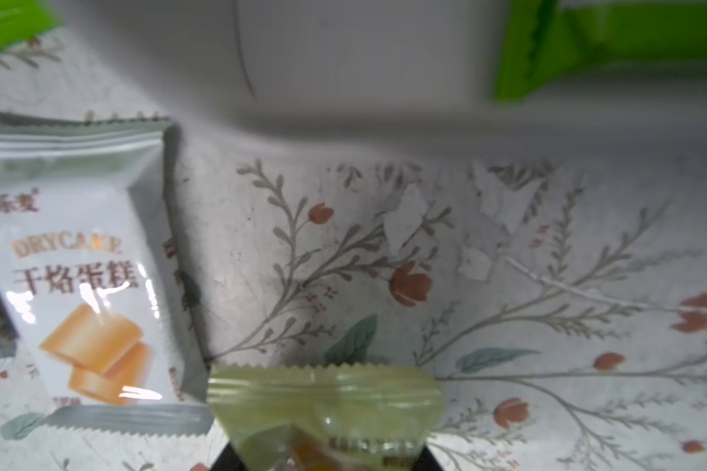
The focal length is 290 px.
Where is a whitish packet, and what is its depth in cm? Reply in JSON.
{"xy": [56, 191], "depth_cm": 6.7}
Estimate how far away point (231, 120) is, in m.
0.07
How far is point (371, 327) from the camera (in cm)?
9.1
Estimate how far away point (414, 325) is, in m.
0.09
